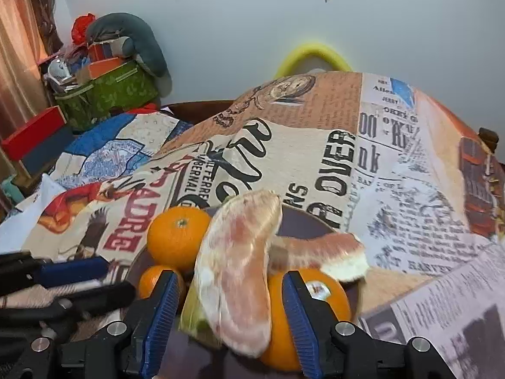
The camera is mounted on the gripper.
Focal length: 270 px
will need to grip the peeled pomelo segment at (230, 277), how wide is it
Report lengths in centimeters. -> 4.2 cm
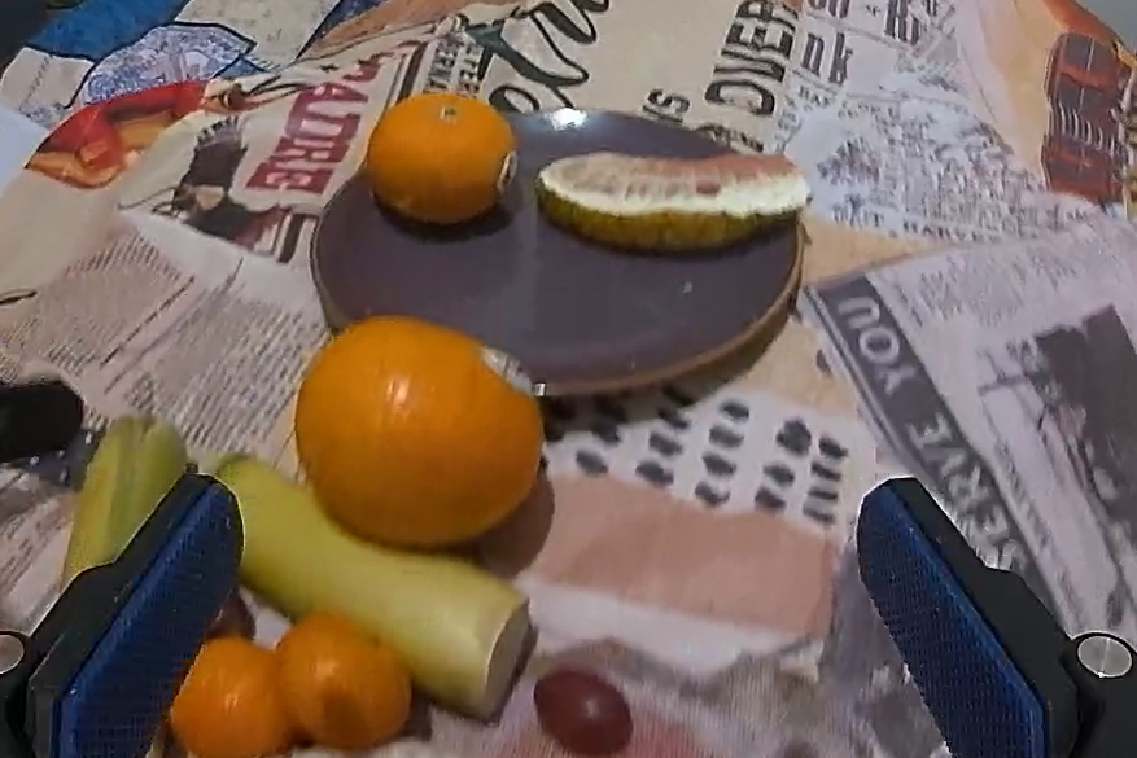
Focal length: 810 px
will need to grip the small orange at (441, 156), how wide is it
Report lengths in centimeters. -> 6.3 cm
